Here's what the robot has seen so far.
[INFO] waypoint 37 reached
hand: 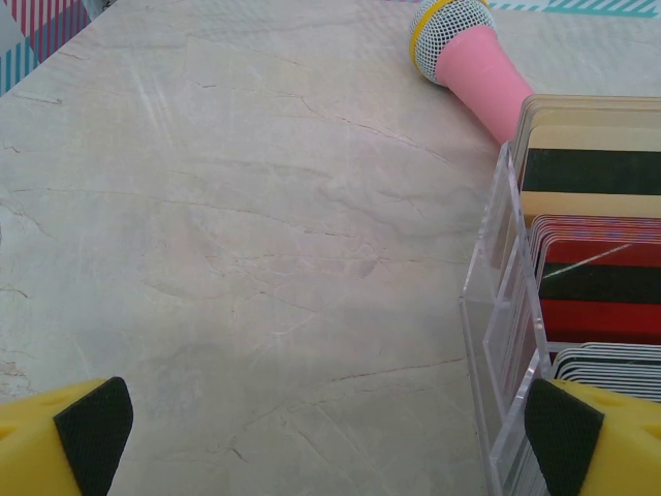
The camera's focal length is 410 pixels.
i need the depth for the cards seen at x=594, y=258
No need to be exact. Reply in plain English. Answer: That's 107 mm.
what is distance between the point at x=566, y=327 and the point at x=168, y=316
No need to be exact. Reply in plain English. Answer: Best guess: 142 mm.
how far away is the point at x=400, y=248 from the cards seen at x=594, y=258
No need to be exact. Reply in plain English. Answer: roughly 88 mm
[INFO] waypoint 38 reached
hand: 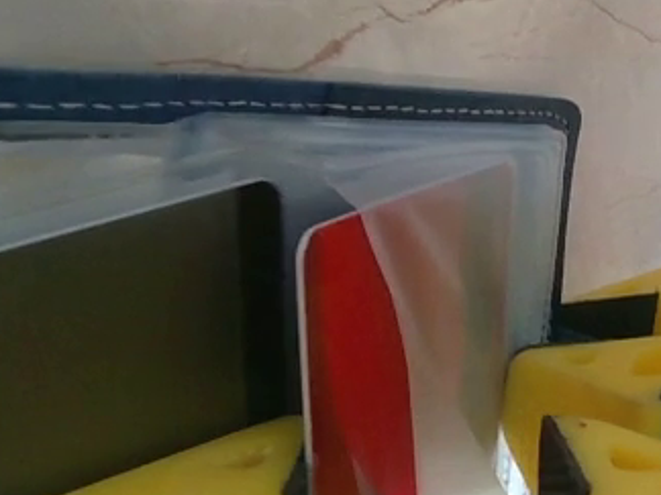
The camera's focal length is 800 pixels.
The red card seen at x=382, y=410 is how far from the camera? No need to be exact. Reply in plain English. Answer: About 103 mm from the camera.
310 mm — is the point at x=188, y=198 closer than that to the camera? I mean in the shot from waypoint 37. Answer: Yep
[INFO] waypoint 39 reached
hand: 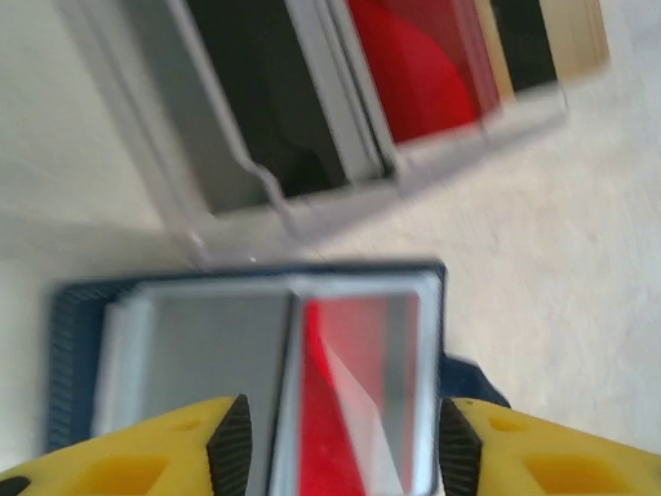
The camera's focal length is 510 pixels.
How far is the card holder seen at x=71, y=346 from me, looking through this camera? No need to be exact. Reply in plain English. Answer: The depth is 149 mm.
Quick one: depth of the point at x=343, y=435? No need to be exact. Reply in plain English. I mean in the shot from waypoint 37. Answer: 137 mm, roughly.
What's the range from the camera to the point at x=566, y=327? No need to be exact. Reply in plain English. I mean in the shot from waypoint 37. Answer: Approximately 111 mm.
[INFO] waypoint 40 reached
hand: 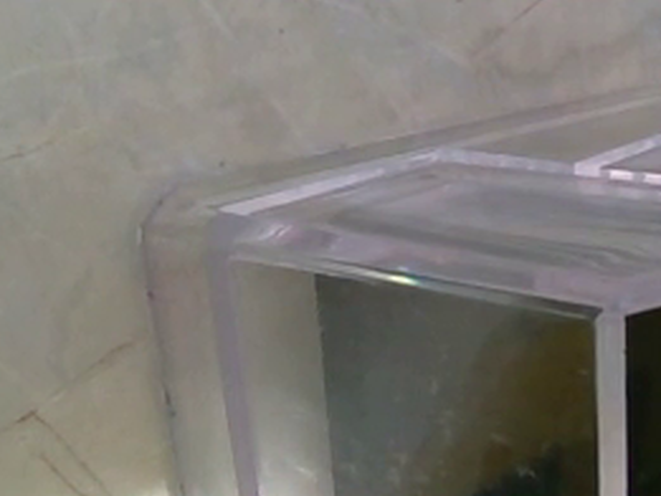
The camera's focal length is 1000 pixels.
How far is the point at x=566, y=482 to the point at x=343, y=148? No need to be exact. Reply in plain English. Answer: Estimated: 45 mm.
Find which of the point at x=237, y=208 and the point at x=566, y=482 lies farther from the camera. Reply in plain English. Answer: My answer is the point at x=237, y=208.
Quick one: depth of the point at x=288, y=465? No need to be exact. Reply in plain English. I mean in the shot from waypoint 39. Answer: 179 mm, roughly.
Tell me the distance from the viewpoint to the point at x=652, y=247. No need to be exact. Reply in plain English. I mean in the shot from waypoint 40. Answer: Looks like 83 mm.
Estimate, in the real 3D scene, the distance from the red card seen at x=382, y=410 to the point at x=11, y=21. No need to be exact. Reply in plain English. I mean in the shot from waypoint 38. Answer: ~62 mm
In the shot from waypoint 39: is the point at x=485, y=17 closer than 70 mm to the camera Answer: Nope
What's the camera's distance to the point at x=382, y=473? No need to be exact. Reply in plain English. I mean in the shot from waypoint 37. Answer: It's roughly 130 mm from the lens.
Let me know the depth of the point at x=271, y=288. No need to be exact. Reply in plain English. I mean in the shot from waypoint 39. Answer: Roughly 180 mm.
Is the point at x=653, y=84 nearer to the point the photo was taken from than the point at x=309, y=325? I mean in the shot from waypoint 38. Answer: Nope
